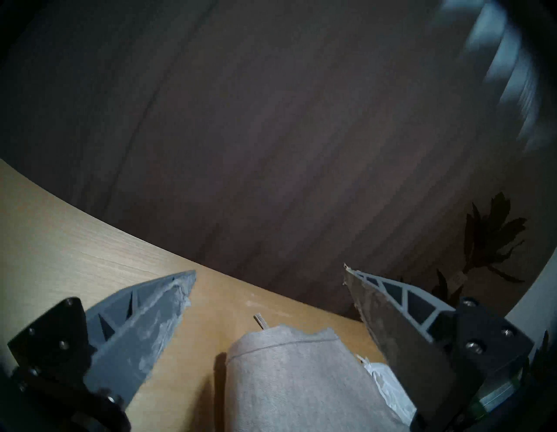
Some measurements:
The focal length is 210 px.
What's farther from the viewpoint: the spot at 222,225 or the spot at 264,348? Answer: It would be the spot at 222,225.
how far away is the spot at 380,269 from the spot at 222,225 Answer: Around 96.0 cm, point to point.
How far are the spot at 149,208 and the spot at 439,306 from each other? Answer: My estimate is 94.4 cm.
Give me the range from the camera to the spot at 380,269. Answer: Around 122.9 cm.
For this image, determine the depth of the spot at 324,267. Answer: That's 114.0 cm.
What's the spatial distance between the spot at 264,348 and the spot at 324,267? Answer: The distance is about 98.8 cm.
